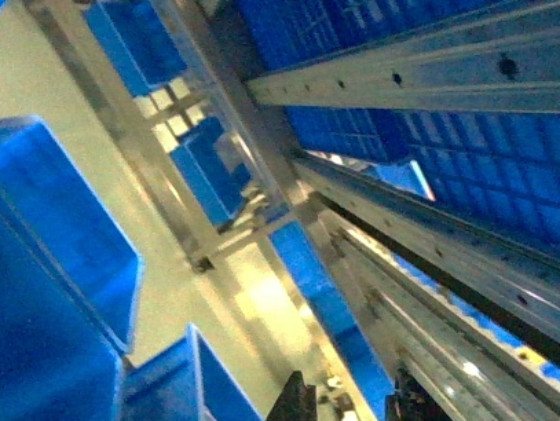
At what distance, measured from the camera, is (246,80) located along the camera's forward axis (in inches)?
34.26

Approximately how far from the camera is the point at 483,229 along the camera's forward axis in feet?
1.345

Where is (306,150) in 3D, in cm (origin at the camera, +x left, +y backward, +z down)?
(-4.2, -88.2, -9.3)

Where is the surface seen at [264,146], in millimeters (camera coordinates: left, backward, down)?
(24, -919, -103)

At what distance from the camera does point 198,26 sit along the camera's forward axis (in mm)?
835

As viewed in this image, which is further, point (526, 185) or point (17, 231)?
point (17, 231)

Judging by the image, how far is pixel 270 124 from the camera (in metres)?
0.910

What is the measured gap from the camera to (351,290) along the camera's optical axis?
923 mm

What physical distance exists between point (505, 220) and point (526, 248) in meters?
0.040

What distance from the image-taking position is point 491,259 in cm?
37.7

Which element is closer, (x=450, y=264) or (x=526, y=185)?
(x=526, y=185)

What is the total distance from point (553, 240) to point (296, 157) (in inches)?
23.93

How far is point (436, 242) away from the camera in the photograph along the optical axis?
455 millimetres

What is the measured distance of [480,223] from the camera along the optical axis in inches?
16.51

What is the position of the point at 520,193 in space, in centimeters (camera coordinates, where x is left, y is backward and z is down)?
(-15.9, -36.0, -1.1)

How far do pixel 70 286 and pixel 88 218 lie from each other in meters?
0.357

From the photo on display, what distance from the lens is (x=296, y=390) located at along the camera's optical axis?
10.0 cm

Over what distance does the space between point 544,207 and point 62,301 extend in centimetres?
47.7

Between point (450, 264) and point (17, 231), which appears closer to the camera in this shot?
point (450, 264)

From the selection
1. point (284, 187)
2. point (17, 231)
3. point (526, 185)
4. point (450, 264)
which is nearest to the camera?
point (526, 185)

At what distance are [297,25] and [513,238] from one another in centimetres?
35.3

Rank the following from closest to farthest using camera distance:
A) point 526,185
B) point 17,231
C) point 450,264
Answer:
point 526,185 < point 450,264 < point 17,231

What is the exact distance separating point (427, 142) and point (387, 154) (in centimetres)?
6.8
